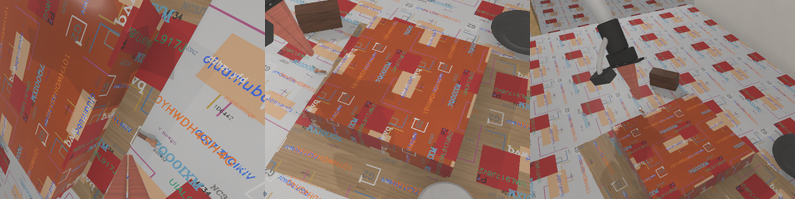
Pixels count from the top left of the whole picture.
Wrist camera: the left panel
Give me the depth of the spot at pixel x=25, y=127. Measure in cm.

The z-distance from the camera to the spot at pixel x=25, y=127 is 18.6 centimeters.

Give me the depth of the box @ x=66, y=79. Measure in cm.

The z-distance from the camera to the box @ x=66, y=79 is 13.7 centimeters.

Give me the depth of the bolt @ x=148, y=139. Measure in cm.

The z-distance from the camera to the bolt @ x=148, y=139 is 15.0 centimeters.

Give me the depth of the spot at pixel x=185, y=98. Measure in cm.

The z-distance from the camera to the spot at pixel x=185, y=98 is 13.3 centimeters.

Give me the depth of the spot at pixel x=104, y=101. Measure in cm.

The z-distance from the camera to the spot at pixel x=104, y=101 is 13.5 centimeters.

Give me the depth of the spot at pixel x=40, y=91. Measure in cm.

The z-distance from the camera to the spot at pixel x=40, y=91 is 16.0 centimeters.

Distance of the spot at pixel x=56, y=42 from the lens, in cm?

Along the camera's viewing axis, the spot at pixel x=56, y=42 is 13.8 centimeters out.

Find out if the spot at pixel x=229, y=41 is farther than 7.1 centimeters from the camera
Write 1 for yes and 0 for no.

1

